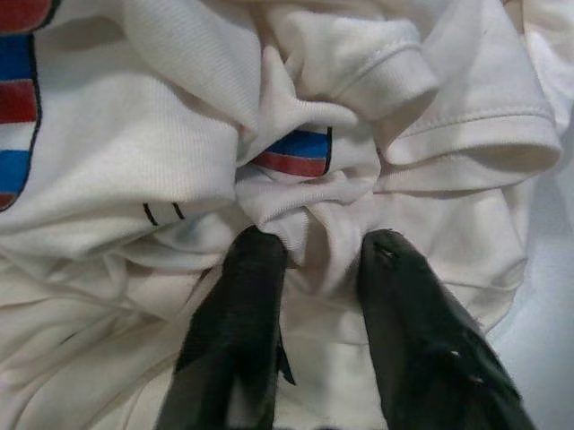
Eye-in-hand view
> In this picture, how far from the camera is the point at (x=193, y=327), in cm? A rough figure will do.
approx. 6 cm
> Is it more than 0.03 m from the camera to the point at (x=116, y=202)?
yes
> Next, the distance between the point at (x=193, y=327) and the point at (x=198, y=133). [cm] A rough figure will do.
approx. 3 cm
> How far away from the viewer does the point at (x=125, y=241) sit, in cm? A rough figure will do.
approx. 8 cm
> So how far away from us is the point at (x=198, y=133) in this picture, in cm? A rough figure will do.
approx. 6 cm
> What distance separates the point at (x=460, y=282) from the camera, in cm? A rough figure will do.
approx. 11 cm
